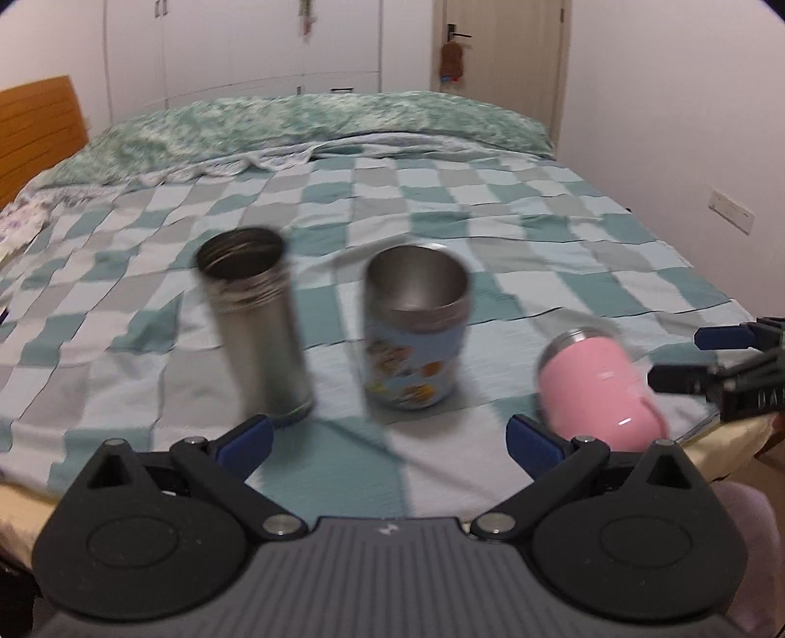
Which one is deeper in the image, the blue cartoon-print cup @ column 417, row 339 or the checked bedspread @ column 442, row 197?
Looks like the checked bedspread.
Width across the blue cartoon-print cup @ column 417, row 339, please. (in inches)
Best guess: 2.8 inches.
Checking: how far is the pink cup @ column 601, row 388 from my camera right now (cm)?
21.3 centimetres.
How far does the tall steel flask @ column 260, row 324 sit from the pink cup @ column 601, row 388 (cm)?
approx 22.3 centimetres
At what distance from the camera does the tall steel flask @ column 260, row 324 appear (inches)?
It's about 8.4 inches away.
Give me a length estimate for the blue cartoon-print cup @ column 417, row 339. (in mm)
I'd guess 128 millimetres.
